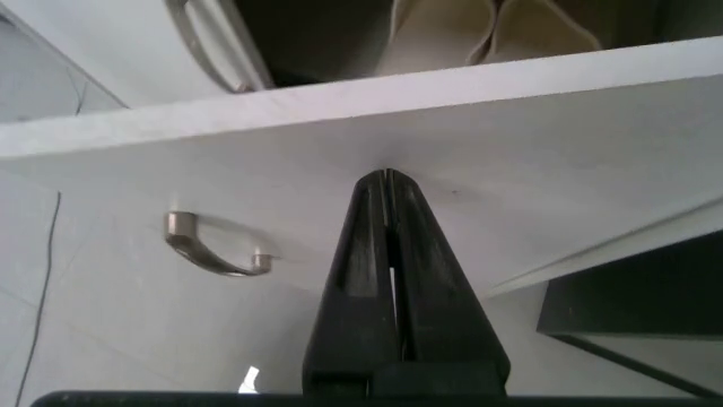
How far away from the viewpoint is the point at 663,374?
84.5 centimetres

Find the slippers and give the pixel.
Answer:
(452, 29)

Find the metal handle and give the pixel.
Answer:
(207,259)

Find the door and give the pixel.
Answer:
(531, 157)

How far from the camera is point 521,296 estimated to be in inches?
36.42

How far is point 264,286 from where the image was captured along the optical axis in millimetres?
996

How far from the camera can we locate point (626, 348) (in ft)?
2.813
